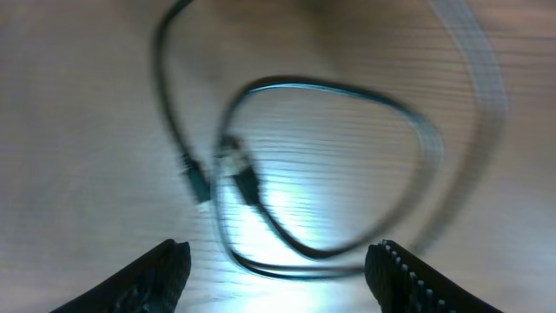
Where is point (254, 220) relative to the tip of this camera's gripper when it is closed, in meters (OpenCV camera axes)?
(-0.015, 0.007, 0.085)

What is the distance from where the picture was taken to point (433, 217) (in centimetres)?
18.8

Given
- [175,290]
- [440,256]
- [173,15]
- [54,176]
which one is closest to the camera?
[175,290]

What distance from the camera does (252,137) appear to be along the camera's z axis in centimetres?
16.1

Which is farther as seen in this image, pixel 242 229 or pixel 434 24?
pixel 242 229

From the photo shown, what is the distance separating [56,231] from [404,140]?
0.221 m

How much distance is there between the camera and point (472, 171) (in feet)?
0.584

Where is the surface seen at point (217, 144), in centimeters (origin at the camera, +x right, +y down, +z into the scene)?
(-3.6, -0.7, 16.2)

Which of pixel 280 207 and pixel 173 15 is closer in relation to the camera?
pixel 173 15

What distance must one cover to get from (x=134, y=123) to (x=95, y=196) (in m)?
0.054

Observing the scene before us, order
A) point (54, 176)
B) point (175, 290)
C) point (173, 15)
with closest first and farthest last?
point (175, 290)
point (173, 15)
point (54, 176)

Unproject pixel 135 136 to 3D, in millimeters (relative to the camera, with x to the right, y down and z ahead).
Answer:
(-81, -11, 157)

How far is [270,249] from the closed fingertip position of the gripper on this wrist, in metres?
0.098

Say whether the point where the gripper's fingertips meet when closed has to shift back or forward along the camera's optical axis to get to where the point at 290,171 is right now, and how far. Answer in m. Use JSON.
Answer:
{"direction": "forward", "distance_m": 0.075}

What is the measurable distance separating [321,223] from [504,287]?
159 mm

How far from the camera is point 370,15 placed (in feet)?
0.470

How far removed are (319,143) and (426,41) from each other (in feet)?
0.257

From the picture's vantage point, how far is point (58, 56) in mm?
141

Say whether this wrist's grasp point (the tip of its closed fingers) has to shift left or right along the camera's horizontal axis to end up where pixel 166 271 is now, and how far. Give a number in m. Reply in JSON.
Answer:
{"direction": "left", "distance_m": 0.034}

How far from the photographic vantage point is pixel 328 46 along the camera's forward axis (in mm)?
147

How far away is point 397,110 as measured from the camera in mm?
162

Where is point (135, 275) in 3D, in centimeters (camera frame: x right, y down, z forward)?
(-3.6, 2.9, 6.9)

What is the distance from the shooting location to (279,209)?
0.179 m

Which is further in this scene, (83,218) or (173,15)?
(83,218)

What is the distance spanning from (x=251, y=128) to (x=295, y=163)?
0.111ft

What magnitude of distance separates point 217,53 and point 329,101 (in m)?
0.065

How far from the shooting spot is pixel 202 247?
0.185m
